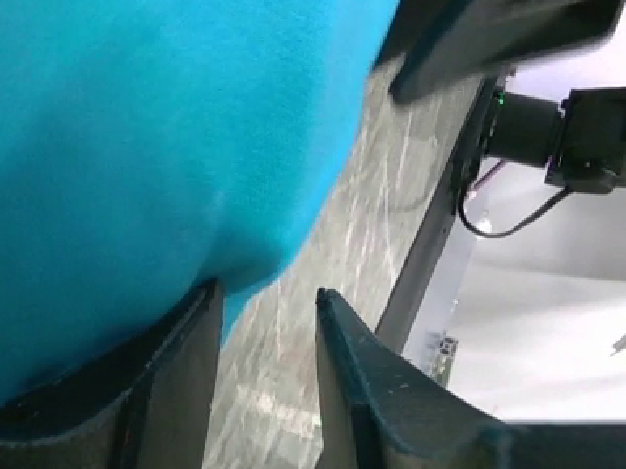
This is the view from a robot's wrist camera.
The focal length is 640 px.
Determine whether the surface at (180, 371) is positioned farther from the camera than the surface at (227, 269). Nope.
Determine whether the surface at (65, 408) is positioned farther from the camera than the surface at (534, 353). Nope.
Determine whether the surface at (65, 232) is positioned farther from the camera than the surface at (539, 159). Nope.
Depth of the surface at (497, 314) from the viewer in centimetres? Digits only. 145.0
